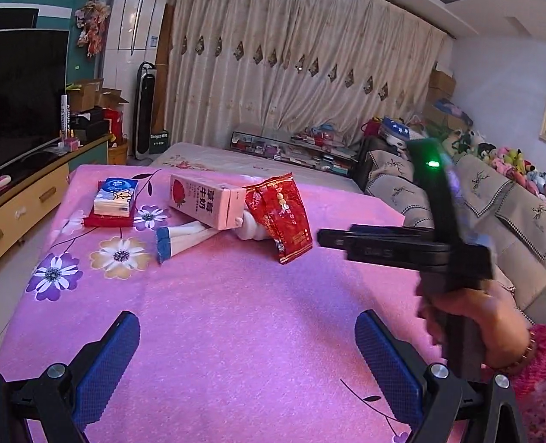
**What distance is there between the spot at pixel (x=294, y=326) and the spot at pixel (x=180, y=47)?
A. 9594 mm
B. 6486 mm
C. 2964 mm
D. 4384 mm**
C

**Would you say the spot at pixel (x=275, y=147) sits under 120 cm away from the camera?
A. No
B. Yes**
A

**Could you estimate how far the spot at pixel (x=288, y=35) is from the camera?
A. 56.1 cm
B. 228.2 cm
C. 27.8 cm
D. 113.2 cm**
B

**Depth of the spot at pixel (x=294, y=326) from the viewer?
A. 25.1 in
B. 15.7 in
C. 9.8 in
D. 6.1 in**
C

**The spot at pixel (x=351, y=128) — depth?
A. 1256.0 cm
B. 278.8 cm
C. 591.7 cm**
B

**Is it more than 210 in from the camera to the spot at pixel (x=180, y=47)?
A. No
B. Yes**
A

